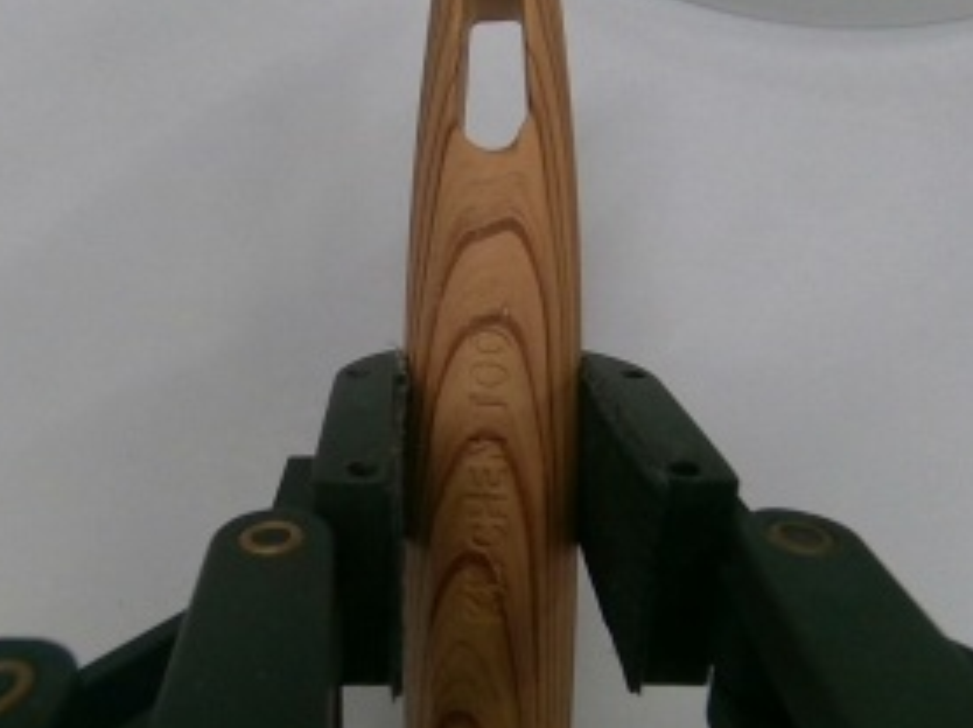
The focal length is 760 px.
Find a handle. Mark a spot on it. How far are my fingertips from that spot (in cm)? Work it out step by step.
Where the fingertips would meet: at (474, 425), depth ~ 11.4 cm
Handle: at (491, 306), depth ~ 9.3 cm
Forward = object depth - fingertip depth = 9.3 - 11.4 = -2.1 cm
Right of the fingertips ~ 0.0 cm
Down from the fingertips ~ -1.6 cm
Total distance = sqrt(forward**2 + right**2 + down**2) = sqrt((-2.1)**2 + 0.0**2 + (-1.6)**2) = 2.6 cm
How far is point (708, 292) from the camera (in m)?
0.144
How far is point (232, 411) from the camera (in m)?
0.139
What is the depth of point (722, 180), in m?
0.149
